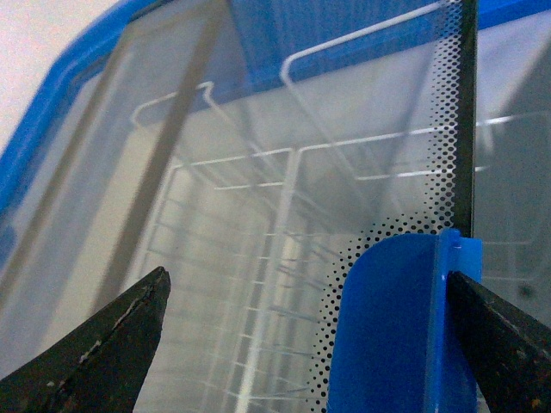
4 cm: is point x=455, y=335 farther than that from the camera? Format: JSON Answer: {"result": true}
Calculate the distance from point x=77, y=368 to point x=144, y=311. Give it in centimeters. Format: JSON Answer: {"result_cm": 2.2}
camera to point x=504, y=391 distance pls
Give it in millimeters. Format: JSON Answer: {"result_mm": 76}
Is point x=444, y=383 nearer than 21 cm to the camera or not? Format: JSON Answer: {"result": true}
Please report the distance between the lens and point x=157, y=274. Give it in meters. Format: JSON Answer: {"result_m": 0.093}
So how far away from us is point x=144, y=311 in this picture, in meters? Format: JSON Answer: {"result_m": 0.085}
